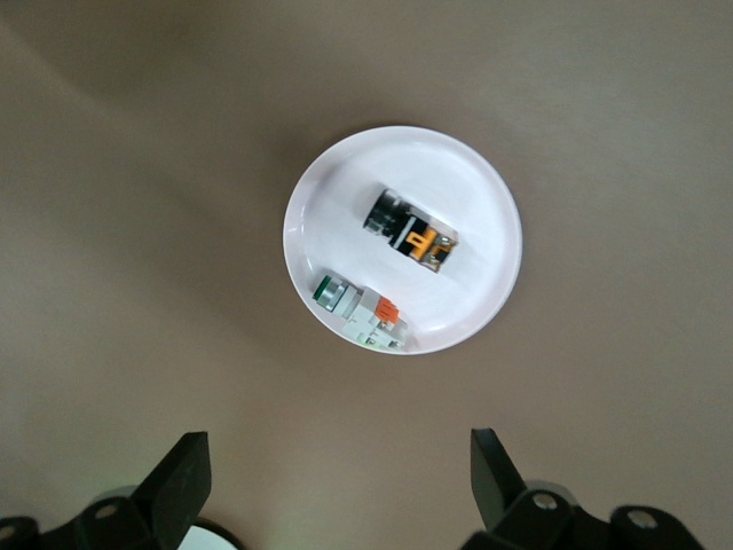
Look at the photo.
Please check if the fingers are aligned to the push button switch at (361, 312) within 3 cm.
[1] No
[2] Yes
2
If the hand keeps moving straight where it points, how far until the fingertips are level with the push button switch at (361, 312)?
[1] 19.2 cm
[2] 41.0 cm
1
